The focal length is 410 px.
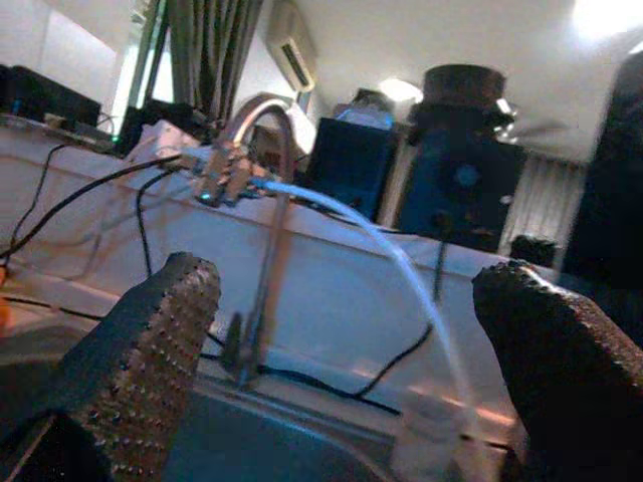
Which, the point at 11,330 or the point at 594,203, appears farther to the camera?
the point at 11,330

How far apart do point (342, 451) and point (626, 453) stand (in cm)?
41.1

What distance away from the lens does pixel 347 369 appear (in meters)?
0.53

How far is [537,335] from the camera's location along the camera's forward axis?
0.261ft

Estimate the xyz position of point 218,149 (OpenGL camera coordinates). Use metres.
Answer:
(-0.080, 0.070, -0.314)

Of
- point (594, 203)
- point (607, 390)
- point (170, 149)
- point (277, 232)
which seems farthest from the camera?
point (170, 149)

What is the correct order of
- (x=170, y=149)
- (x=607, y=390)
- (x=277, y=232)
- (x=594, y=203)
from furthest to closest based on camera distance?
(x=170, y=149) > (x=277, y=232) > (x=594, y=203) > (x=607, y=390)

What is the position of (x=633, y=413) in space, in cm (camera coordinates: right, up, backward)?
(4.7, -2.6, -6.0)

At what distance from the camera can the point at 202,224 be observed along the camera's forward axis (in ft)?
1.80

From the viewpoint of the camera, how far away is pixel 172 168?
1.818ft

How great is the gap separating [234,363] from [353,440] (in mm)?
161

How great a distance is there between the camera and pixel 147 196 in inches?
22.18

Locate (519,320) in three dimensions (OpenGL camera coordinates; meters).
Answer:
(0.042, -0.017, -0.084)

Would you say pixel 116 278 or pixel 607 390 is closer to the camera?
pixel 607 390

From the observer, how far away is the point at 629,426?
61 millimetres

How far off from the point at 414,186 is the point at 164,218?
35.0 centimetres

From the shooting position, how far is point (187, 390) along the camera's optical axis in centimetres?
8.0

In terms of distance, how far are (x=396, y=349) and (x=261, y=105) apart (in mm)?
340

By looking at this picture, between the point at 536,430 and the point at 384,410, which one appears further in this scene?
the point at 384,410

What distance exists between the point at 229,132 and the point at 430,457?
1.158ft

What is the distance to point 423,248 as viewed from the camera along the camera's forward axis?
49.1cm

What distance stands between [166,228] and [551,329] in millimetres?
549

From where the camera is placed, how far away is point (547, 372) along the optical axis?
0.08 m
